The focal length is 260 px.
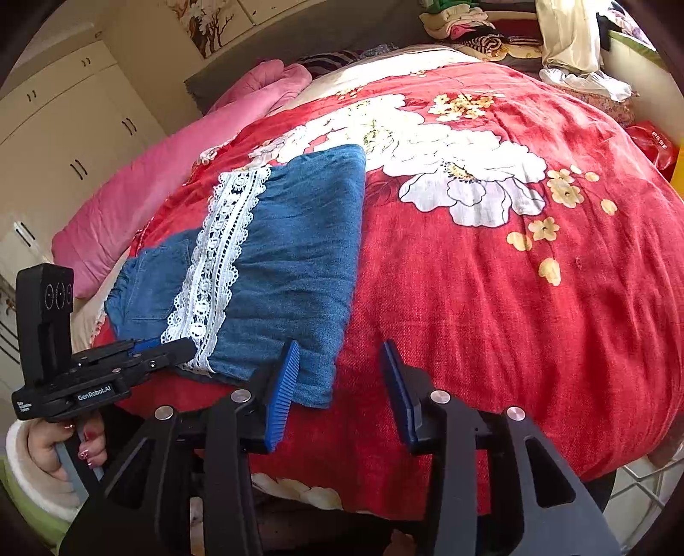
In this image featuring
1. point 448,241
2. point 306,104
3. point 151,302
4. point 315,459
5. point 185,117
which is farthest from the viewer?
point 185,117

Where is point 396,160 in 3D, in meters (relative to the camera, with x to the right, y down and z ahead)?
(0.053, -0.115, 0.227)

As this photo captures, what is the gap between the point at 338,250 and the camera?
163mm

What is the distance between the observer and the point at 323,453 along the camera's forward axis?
12.8cm

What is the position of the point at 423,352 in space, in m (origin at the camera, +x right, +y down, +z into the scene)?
(0.042, 0.036, 0.125)

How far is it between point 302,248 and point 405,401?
5.00 inches

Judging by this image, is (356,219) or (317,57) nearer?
(356,219)

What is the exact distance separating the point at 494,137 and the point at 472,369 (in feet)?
0.738

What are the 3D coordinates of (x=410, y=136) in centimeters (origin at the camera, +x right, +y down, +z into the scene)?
(7.8, -16.1, 25.3)

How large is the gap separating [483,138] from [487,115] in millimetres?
66

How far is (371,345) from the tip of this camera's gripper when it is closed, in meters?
0.019

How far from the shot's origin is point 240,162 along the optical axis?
0.430 metres

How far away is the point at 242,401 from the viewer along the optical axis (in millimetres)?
73

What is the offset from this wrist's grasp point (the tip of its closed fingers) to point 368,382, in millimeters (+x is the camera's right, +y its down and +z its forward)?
(14, 16, 1)

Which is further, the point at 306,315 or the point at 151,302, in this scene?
the point at 151,302

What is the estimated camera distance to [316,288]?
15.2 centimetres

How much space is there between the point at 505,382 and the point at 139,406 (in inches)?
14.02

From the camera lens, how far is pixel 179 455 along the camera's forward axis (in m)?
0.053

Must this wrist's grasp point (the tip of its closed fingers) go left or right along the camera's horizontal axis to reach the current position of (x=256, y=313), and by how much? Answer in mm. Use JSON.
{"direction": "left", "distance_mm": 55}

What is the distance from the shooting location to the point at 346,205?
0.184 m

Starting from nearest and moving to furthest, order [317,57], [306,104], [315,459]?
[315,459] < [306,104] < [317,57]

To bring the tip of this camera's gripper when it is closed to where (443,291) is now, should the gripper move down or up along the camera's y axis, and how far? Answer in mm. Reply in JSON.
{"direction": "up", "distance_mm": 31}

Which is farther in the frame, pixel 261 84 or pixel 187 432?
pixel 261 84

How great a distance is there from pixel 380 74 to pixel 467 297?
796mm

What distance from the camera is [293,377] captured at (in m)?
0.106

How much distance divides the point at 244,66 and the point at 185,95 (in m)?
0.859

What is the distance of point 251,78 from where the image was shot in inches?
42.50
